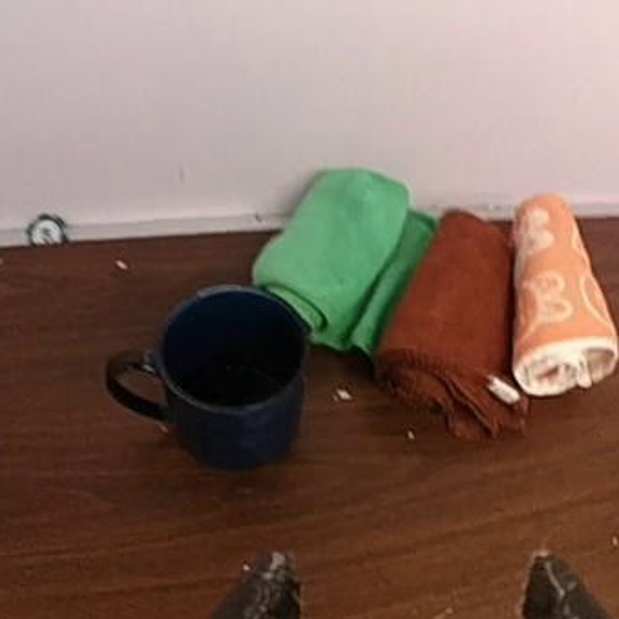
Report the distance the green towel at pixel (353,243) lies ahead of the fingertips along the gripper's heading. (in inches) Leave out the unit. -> 14.4
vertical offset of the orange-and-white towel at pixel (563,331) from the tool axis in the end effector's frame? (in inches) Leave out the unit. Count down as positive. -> 4.6
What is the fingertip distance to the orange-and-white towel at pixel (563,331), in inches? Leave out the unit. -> 12.8
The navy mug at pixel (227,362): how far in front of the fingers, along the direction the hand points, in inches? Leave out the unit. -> 10.6
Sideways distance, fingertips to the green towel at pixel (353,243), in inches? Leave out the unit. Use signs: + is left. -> 1.6
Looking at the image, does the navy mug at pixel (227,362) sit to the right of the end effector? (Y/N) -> N
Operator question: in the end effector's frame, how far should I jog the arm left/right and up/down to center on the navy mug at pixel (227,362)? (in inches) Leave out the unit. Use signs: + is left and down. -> [4.7, 5.2]
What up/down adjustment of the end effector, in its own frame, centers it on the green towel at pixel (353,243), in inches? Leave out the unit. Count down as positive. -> 3.4
